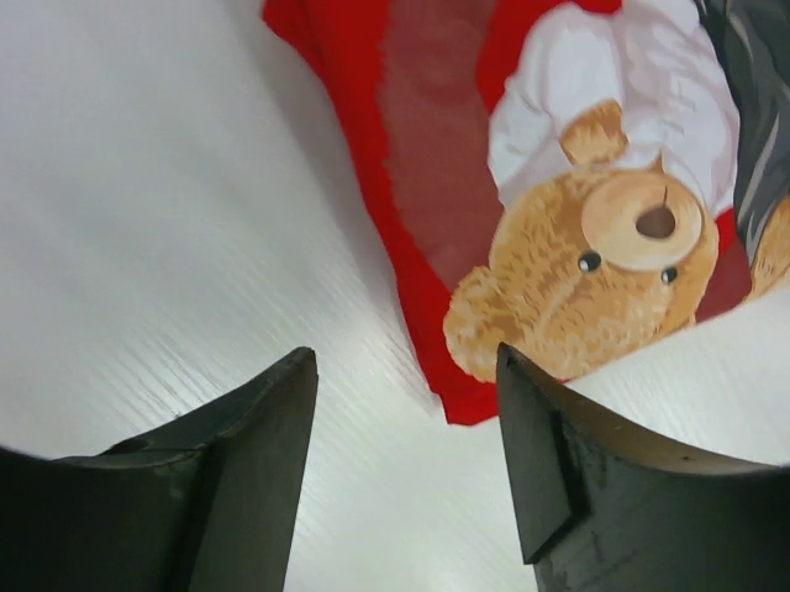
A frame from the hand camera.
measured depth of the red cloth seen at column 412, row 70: 6.9 inches
